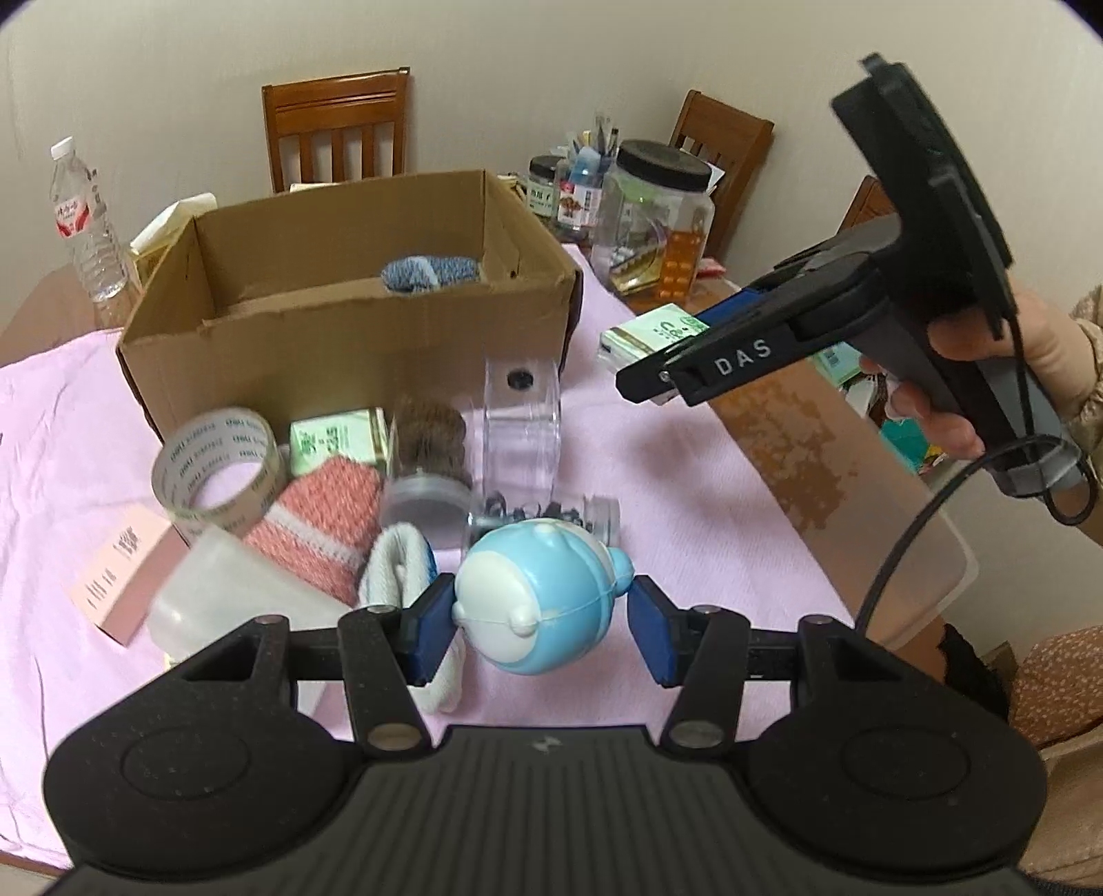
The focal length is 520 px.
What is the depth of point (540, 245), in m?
0.339
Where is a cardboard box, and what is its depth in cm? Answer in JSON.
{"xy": [262, 337], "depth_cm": 24.8}
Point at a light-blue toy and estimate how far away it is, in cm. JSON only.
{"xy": [538, 586], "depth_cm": 12.4}
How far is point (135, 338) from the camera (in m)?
0.235
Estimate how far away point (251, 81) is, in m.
0.858
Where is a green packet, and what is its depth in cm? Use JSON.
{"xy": [358, 433], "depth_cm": 30.4}
